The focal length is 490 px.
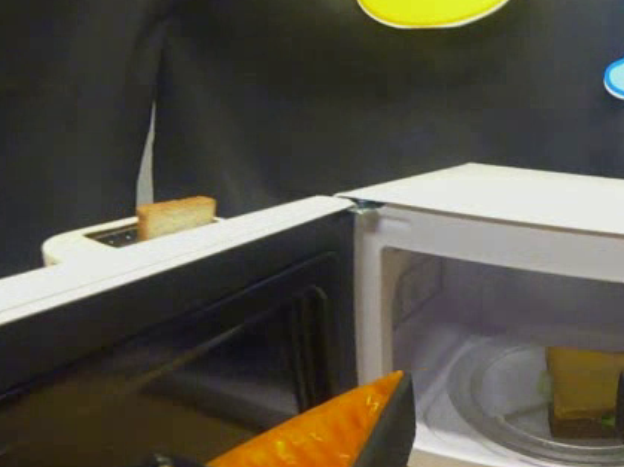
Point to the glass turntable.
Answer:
[507,399]

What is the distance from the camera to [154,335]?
154mm

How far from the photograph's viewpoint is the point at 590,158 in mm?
476

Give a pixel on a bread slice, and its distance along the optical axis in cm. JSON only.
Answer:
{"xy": [177, 216], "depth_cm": 49.6}

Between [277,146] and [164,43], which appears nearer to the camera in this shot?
[277,146]

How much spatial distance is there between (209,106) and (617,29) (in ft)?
2.218

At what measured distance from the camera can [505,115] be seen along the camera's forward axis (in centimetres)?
53.3

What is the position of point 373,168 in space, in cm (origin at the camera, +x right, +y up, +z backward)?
(8.3, 10.2, -66.9)

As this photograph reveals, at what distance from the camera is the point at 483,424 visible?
1.120ft

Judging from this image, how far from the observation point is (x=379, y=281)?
11.10 inches

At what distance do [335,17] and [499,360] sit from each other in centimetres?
57.5

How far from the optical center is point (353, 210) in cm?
26.9

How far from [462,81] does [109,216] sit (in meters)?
0.723

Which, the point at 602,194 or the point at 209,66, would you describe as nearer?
the point at 602,194

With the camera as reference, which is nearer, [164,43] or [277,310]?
[277,310]

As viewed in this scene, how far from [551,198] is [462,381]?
21.3cm

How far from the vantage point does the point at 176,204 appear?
1.669 feet

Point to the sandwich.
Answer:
(602, 384)

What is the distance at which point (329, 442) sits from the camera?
0.379 feet

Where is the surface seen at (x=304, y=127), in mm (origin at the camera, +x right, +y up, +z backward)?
(-17, 180, -730)
